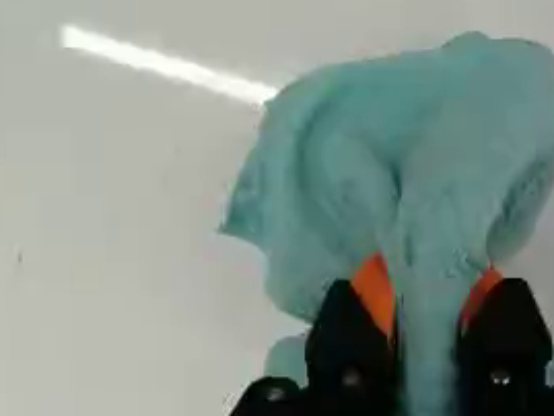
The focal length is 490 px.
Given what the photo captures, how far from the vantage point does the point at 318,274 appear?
158mm

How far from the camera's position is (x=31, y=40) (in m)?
0.363

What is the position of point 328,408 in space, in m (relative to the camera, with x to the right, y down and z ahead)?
(0.012, 0.045, 0.113)

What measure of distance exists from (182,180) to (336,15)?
0.138 metres

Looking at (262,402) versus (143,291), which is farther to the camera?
(143,291)

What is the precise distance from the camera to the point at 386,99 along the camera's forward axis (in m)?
0.152

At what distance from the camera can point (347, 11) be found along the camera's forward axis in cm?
30.9

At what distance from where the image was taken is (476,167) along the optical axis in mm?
129

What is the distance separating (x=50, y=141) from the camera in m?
0.337

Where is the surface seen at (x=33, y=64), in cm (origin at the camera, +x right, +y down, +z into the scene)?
(-14.5, -9.1, 35.7)

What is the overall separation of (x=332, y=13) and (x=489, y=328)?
0.829 ft

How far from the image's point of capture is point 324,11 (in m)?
0.313

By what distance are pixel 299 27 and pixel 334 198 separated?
196 millimetres

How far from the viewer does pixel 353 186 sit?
14.8 cm

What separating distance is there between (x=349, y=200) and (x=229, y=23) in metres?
0.219

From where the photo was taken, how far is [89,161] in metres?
0.326

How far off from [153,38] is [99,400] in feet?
0.692

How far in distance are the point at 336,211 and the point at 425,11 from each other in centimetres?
20.3

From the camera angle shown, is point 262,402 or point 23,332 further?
point 23,332

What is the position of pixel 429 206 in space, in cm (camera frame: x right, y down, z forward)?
(4.0, 0.0, 12.7)
